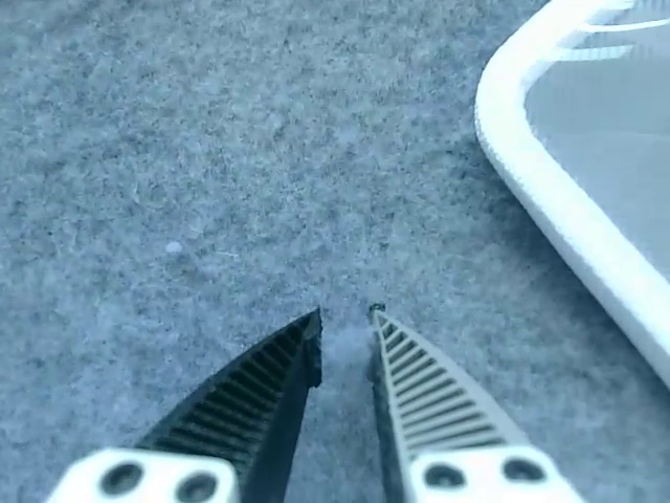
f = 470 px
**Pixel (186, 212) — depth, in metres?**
In this image, the depth of pixel (186, 212) is roughly 0.149 m.

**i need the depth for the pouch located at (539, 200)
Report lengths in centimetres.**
In camera coordinates, the pouch located at (539, 200) has a depth of 12.3 cm.

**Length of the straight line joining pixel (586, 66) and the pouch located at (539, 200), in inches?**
A straight line from pixel (586, 66) to the pouch located at (539, 200) would be 1.7 in long.

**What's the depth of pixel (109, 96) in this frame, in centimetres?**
Pixel (109, 96) sits 15.7 cm from the camera.

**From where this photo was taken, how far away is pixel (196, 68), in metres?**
Pixel (196, 68) appears at a camera distance of 0.153 m.

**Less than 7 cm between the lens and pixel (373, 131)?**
No.

